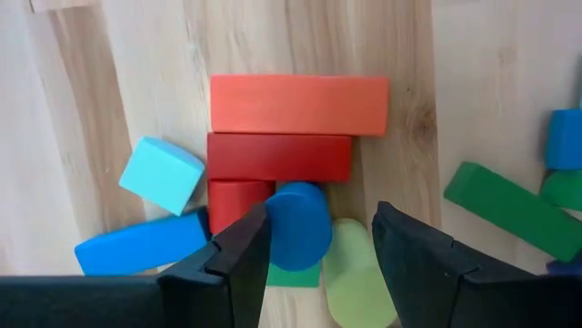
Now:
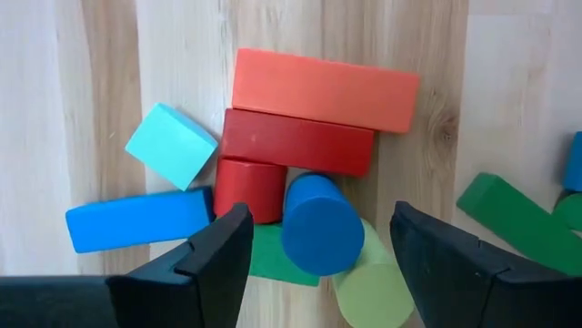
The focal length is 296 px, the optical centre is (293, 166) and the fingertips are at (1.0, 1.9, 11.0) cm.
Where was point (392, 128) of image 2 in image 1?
[369, 131]
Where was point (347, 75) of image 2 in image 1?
[319, 87]
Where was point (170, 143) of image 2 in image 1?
[159, 174]
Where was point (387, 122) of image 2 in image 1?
[364, 127]
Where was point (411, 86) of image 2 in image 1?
[382, 89]
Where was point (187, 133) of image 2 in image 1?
[174, 161]
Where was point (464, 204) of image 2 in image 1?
[450, 194]
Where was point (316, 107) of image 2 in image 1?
[294, 121]
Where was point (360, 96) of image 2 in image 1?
[333, 105]
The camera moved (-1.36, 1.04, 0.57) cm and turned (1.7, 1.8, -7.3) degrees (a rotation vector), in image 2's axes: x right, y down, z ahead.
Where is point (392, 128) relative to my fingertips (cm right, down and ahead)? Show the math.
Match in image 1: (369, 131)
Lens distortion: small
Without the rotation = (369, 131) rotated by (-1.7, -1.8, 7.3) degrees = (362, 149)
Shift in x = 362 − 392 = -30 px
Pixels from centre = 362 − 293 = 69 px
Depth = (focal length × move right − pixels from centre × move ahead) / shift = (296 × (-1.36) − 69 × 0.57) / (-30) = (-402.56 − 39.33) / (-30) = -441.89 / (-30) = 14.7 cm
Right of the camera = (x − centre x) × depth / focal length = (392 − 293) × 14.7 / 296 = 4.9 cm
Down from the camera = (y − centre y) × depth / focal length = (128 − 166) × 14.7 / 296 = -1.9 cm
Offset = (right, down, depth) − fingertips = (4.9, -1.9, 14.7) − (1.0, 1.9, 11.0) = (3.9, -3.8, 3.7) cm
Between the fingers? no
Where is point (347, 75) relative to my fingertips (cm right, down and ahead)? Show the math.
Match in image 1: (319, 87)
Lens distortion: small
Without the rotation = (319, 87) rotated by (-1.7, -1.8, 7.3) degrees = (319, 100)
Shift in x = 319 − 347 = -28 px
Pixels from centre = 319 − 293 = 26 px
Depth = (focal length × move right − pixels from centre × move ahead) / shift = (296 × (-1.36) − 26 × 0.57) / (-28) = (-402.56 − 14.82) / (-28) = -417.38 / (-28) = 14.9 cm
Right of the camera = (x − centre x) × depth / focal length = (347 − 293) × 14.9 / 296 = 2.7 cm
Down from the camera = (y − centre y) × depth / focal length = (75 − 166) × 14.9 / 296 = -4.6 cm
Offset = (right, down, depth) − fingertips = (2.7, -4.6, 14.9) − (1.0, 1.9, 11.0) = (1.7, -6.5, 3.9) cm
Between the fingers? no
